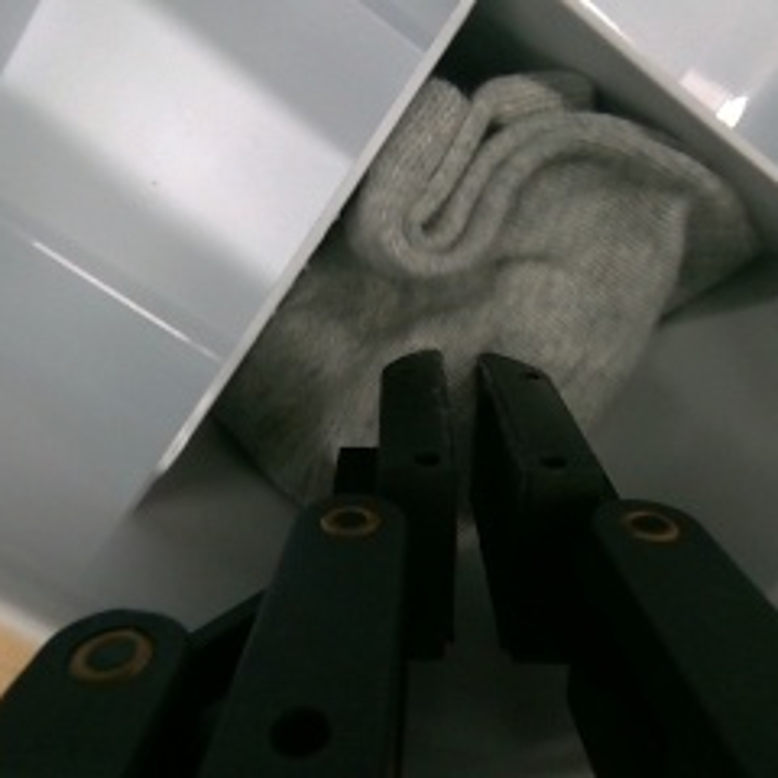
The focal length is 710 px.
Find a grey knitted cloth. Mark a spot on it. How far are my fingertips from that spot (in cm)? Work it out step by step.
Where the fingertips would meet: at (456, 443), depth ≈ 11.2 cm
Grey knitted cloth: at (536, 228), depth ≈ 9.5 cm
Forward = object depth - fingertip depth = 9.5 - 11.2 = -1.7 cm
Right of the fingertips ≈ 0.9 cm
Down from the fingertips ≈ -3.0 cm
Total distance = sqrt(forward^2 + right^2 + down^2) = sqrt((-1.7)^2 + 0.9^2 + (-3.0)^2) = 3.6 cm
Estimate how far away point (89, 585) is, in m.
0.071
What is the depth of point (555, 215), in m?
0.093
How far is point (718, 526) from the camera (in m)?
0.085
